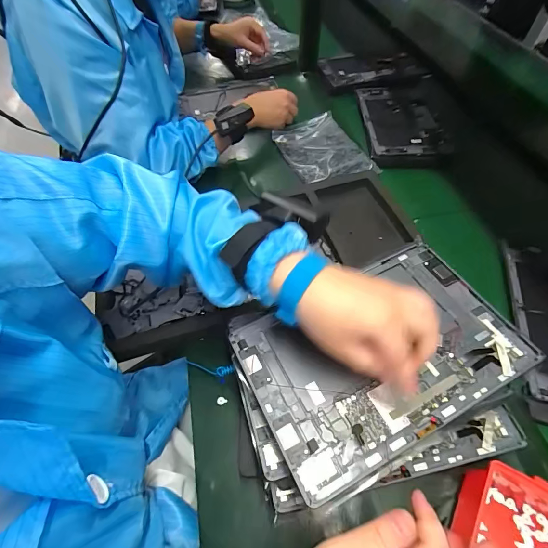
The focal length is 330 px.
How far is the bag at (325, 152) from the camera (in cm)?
66.4
